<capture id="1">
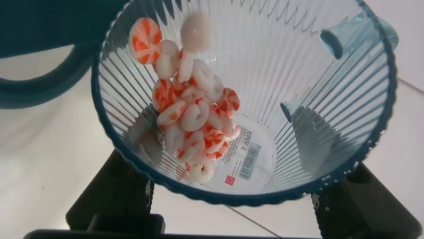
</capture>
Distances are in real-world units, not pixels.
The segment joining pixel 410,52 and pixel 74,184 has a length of 69.9 cm.
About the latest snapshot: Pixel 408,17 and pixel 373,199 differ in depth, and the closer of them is pixel 373,199.
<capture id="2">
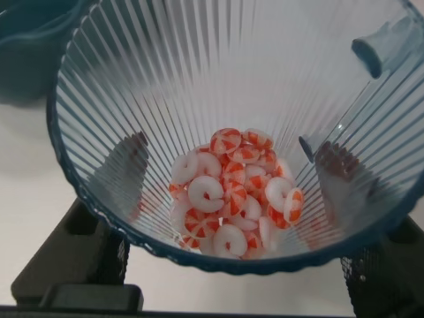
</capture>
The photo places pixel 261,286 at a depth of 19.1 cm.
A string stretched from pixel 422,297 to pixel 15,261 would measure 23.2 cm.
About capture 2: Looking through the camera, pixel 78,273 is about 6.9 cm away.
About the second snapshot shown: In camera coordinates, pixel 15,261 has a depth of 19.6 cm.
